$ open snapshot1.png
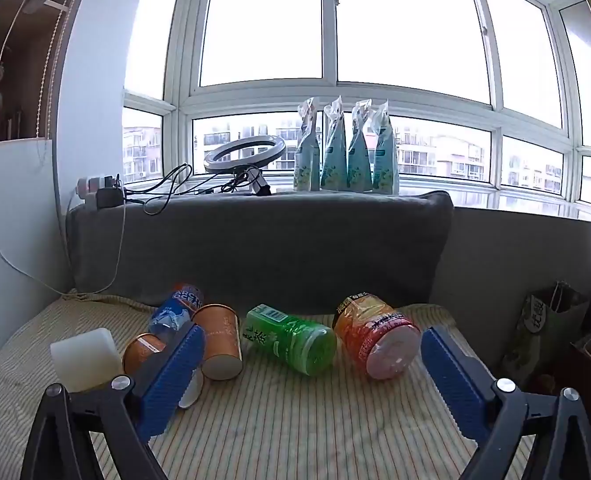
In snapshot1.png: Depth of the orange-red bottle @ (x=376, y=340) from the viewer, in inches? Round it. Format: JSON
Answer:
{"result_in": 11}
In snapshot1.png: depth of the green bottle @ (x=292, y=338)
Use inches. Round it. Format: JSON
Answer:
{"result_in": 12}
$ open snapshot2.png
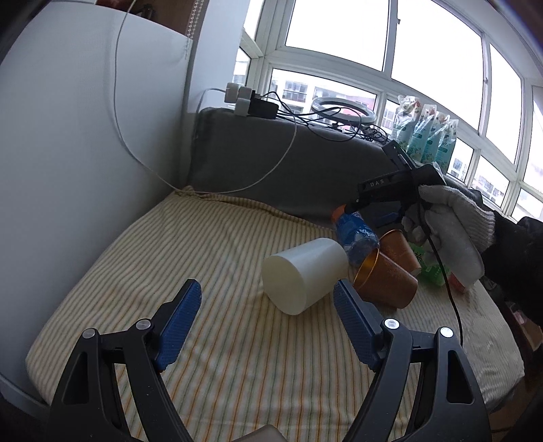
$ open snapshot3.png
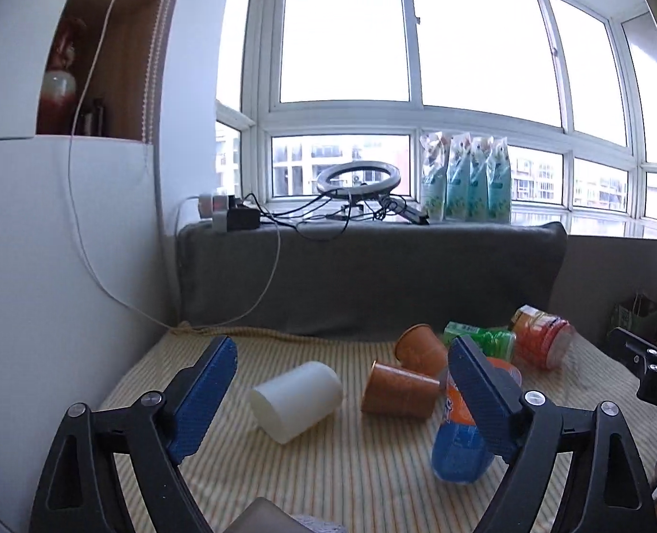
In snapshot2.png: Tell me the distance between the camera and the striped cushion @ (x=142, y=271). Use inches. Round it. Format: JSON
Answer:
{"result_in": 10}
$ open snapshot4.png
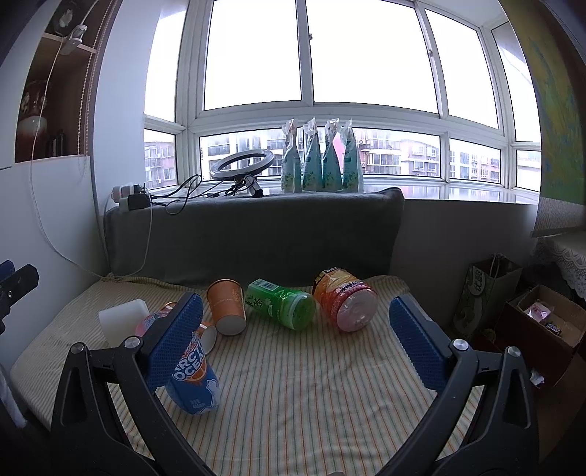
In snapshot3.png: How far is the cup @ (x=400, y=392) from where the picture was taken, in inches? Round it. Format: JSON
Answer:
{"result_in": 12}
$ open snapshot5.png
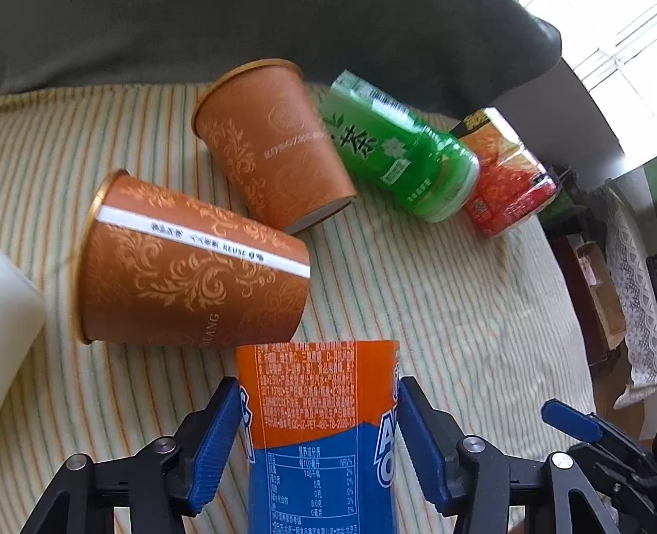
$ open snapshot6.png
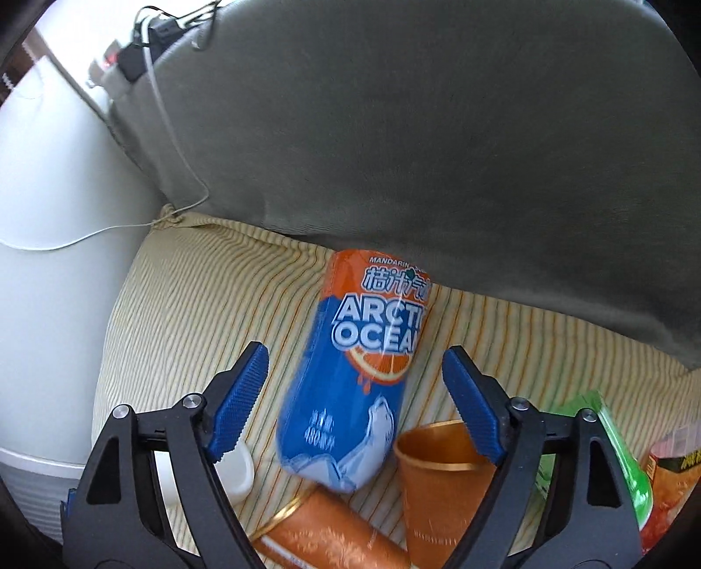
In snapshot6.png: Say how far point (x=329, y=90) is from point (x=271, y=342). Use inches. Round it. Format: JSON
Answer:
{"result_in": 7}
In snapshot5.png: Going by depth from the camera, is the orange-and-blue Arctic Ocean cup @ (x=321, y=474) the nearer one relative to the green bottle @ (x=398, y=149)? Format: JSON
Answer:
{"result": true}
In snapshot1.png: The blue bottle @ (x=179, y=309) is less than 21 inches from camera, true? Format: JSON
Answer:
{"result": true}
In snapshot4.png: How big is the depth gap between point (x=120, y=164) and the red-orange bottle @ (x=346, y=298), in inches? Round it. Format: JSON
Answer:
{"result_in": 12}
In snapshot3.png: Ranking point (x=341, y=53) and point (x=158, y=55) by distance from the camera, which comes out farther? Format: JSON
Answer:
{"result": "point (x=341, y=53)"}
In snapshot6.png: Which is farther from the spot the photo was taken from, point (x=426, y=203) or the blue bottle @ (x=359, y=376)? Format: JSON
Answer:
{"result": "point (x=426, y=203)"}
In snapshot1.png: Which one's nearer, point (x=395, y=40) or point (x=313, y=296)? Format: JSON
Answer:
{"result": "point (x=313, y=296)"}
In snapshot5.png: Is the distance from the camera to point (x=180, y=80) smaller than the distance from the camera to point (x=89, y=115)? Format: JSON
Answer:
{"result": false}
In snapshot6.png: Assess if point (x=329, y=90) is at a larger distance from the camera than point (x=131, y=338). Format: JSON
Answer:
{"result": false}
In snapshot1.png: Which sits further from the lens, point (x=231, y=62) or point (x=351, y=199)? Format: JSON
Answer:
{"result": "point (x=231, y=62)"}
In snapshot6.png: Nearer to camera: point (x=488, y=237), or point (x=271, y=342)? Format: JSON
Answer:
{"result": "point (x=488, y=237)"}
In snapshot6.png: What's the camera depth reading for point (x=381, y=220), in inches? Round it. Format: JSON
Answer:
{"result_in": 8}
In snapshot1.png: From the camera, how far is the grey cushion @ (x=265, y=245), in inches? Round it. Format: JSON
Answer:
{"result_in": 19}
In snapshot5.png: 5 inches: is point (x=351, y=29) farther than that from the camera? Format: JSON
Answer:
{"result": true}
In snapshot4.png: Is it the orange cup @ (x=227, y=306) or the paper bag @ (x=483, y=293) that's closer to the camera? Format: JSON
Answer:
{"result": "orange cup"}
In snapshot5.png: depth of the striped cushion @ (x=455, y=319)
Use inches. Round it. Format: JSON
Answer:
{"result_in": 9}
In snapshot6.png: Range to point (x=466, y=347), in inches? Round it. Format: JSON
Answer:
{"result_in": 7}
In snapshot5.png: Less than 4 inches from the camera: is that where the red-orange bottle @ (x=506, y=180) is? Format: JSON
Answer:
{"result": false}
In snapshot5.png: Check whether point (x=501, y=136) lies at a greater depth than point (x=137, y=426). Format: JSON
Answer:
{"result": true}
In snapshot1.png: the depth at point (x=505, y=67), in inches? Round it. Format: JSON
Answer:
{"result_in": 37}
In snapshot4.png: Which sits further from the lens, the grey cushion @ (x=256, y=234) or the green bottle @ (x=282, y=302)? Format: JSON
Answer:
{"result": "grey cushion"}
